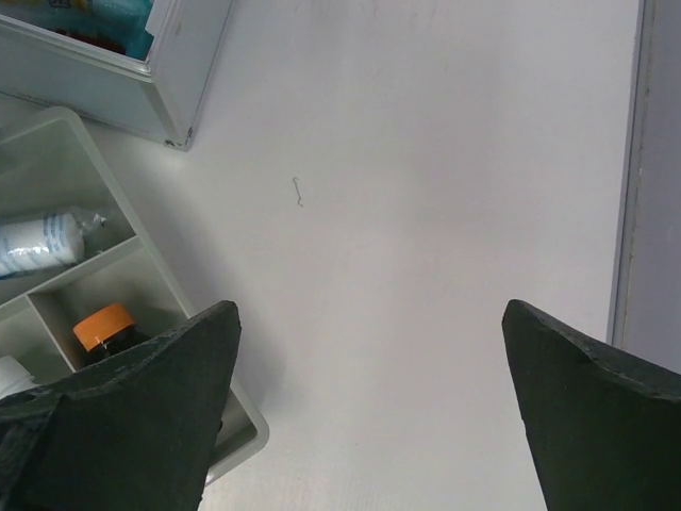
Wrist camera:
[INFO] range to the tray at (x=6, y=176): 11.8 inches
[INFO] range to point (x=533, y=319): 4.7 inches
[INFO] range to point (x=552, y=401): 4.1 inches
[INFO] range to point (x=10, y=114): 11.9 inches
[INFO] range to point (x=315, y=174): 13.2 inches
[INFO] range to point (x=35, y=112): 12.0 inches
